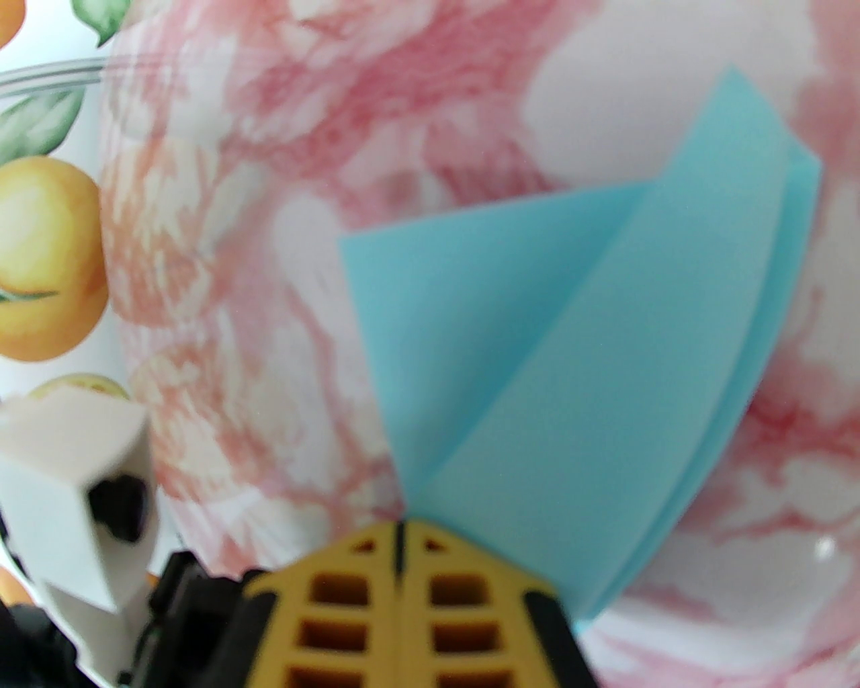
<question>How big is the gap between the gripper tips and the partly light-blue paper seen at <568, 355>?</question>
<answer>2.3 in from the fingertips.</answer>
